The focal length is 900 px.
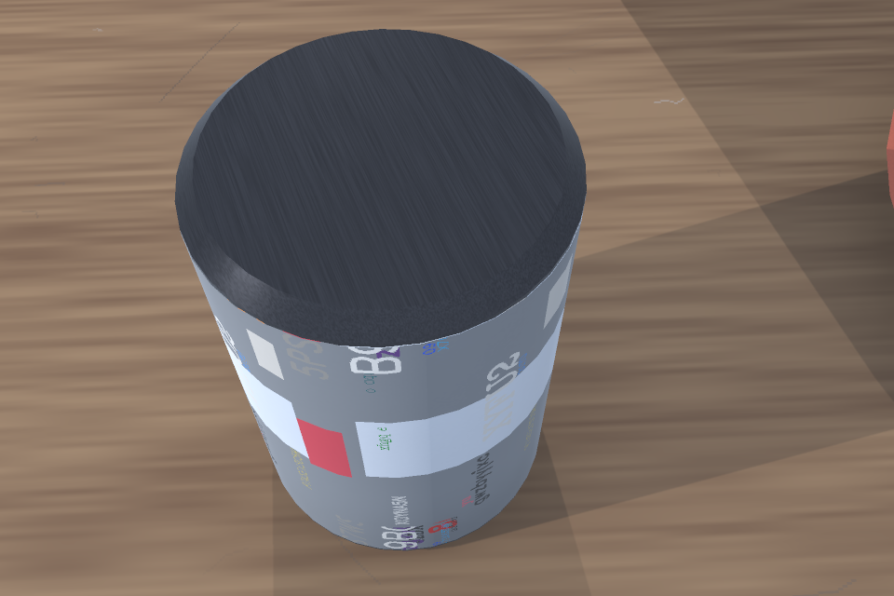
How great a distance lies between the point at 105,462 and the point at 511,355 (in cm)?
13.8

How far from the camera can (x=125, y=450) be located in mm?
248

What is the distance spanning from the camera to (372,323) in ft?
0.468

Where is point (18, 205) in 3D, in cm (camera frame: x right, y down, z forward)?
(-14.0, -3.0, 29.6)

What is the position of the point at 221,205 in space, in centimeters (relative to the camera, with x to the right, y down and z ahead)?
(-3.8, -1.6, 15.4)

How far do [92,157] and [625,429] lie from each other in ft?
0.649

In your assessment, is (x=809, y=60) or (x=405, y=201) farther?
(x=809, y=60)

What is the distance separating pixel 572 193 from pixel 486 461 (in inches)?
2.67

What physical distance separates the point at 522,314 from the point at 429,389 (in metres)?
0.021

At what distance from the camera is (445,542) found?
0.749ft

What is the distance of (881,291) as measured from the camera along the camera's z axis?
276mm

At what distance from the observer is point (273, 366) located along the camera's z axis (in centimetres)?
16.0

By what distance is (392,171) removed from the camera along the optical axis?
158mm

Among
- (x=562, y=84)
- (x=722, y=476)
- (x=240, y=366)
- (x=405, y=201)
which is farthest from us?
(x=562, y=84)

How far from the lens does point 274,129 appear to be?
164 millimetres

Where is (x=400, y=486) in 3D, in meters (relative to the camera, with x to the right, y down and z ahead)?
(-0.010, 0.040, 0.193)

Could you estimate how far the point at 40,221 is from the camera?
29.2 cm

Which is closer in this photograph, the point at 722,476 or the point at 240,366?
the point at 240,366

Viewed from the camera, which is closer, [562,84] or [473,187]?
[473,187]

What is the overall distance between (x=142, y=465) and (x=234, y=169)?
0.119 m

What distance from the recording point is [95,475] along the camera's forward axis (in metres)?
0.244

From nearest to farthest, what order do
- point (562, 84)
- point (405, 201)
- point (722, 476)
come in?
point (405, 201)
point (722, 476)
point (562, 84)

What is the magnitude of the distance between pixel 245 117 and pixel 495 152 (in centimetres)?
4.6
